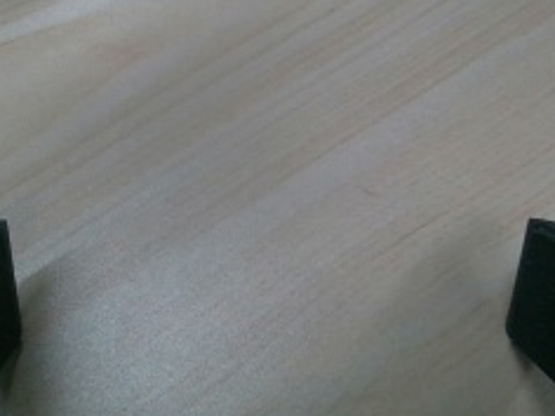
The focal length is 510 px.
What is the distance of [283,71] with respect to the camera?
0.471 ft

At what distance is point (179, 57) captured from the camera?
0.14m

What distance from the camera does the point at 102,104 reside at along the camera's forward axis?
5.22 inches

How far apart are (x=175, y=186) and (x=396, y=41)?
0.258 ft

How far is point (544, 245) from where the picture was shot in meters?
0.09

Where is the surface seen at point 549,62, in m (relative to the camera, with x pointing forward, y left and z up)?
(0.155, -0.076, 0.042)

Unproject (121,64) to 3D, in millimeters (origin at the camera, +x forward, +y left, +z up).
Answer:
(139, 44, 40)

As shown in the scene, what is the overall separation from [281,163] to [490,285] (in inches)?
2.21

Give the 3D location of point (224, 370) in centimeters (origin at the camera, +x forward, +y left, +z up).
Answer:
(10.9, 1.2, -3.5)

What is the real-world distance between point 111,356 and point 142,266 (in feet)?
0.07

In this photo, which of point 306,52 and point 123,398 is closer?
point 123,398

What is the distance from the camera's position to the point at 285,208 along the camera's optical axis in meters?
0.13

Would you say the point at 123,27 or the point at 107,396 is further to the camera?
the point at 123,27

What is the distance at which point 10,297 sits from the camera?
85 mm

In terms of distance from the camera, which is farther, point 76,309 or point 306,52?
point 306,52

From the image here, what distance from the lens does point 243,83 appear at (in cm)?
14.2

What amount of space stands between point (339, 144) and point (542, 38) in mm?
73

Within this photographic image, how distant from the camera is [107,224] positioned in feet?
0.39

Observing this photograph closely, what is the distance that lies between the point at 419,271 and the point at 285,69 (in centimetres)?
6.5

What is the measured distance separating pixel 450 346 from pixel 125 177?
3.34 inches

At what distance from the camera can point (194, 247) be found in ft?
0.39
